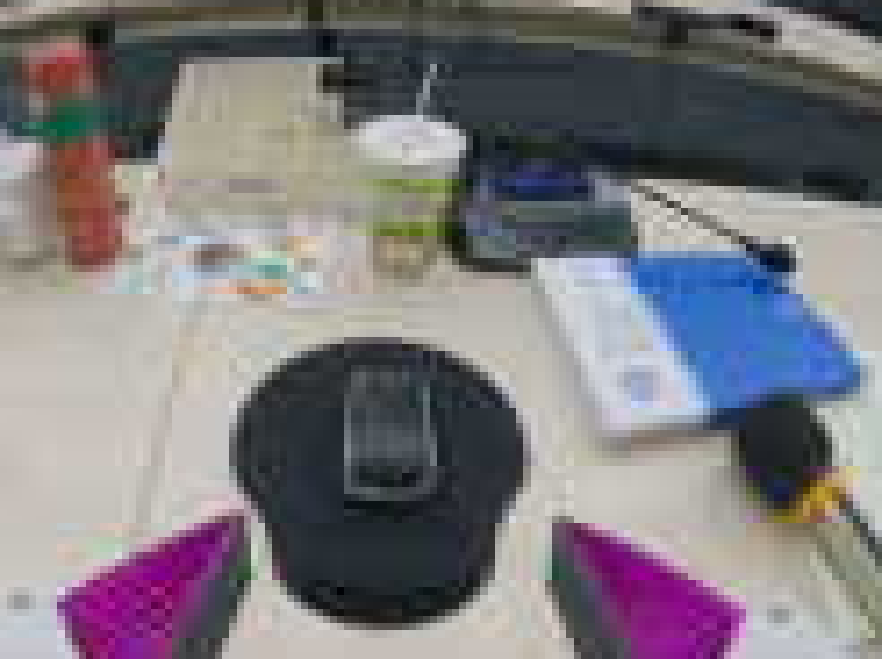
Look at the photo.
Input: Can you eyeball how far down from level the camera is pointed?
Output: 43°
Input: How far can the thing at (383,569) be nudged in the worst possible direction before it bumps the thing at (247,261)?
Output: 3 inches
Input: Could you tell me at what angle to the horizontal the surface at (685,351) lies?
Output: 4°
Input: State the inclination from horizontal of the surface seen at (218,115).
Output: 29°
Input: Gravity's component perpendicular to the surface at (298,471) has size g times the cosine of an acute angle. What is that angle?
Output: 2°
